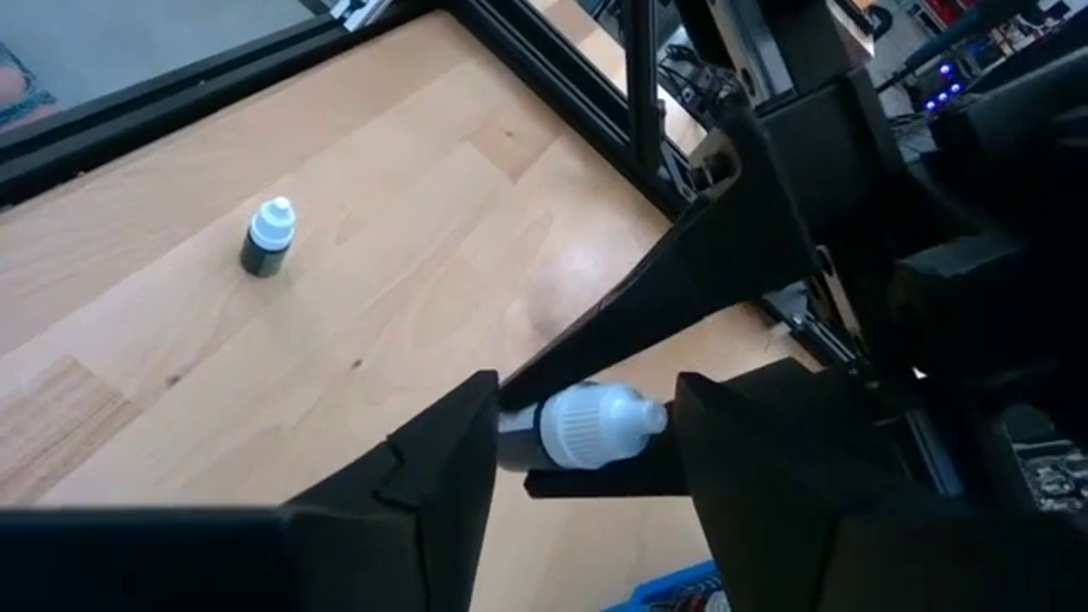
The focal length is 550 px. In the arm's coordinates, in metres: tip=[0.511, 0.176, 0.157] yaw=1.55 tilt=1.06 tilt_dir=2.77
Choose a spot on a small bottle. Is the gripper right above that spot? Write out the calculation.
Small bottle: at (269, 235)
Going straight down, the gripper lands at: (564, 415)
Error right in the picture ~ -0.067 m
Error up in the picture ~ 0.116 m
Picture right, in the arm's axes = (cos(yaw), sin(yaw)) = (cos(1.55), sin(1.55)) = (0.021, 1.000)
Picture up, in the arm's axes = (-sin(yaw), cos(yaw)) = (-1.000, 0.021)
Move = error right * picture right + error up * picture up = -0.067 * (0.021, 1.000) + 0.116 * (-1.000, 0.021) = (-0.117, -0.065) m
Target = tip + move = (0.511, 0.176) + (-0.117, -0.065) = (0.394, 0.111) m
Distance to move = sqrt((-0.117)**2 + (-0.065)**2) = 0.134 m
Lined up (within 0.02 m)? 0.134 >= 0.02, so no
